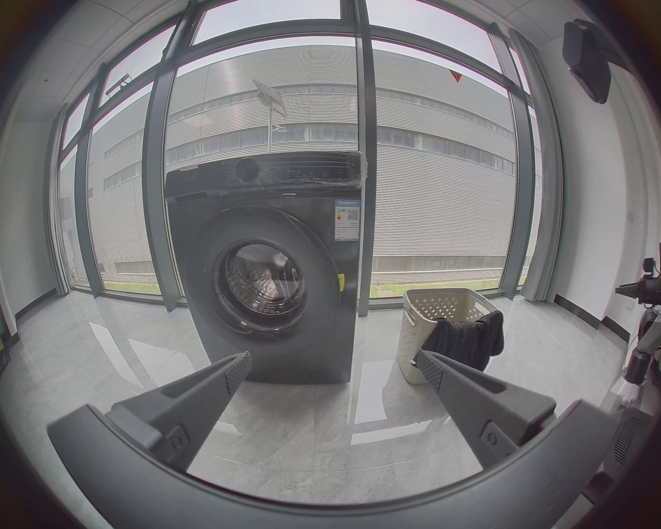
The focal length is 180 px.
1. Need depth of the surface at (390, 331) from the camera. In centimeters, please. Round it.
99 cm.
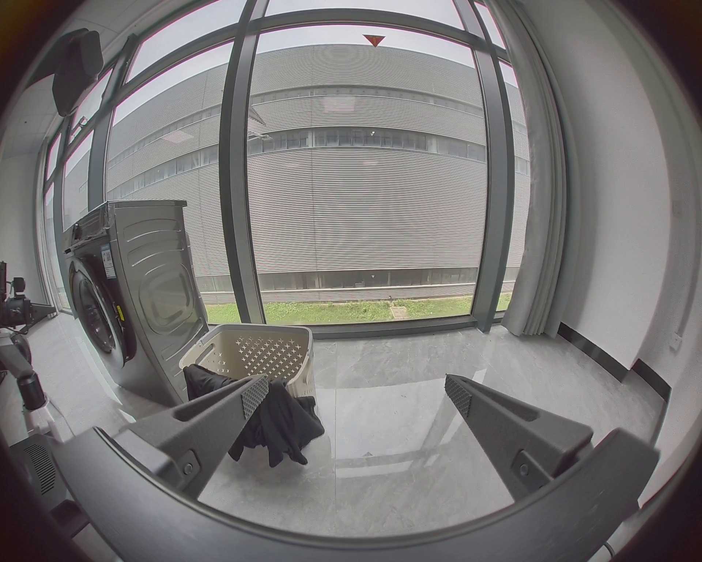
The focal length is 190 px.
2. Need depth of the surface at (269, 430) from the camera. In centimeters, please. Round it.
36 cm.
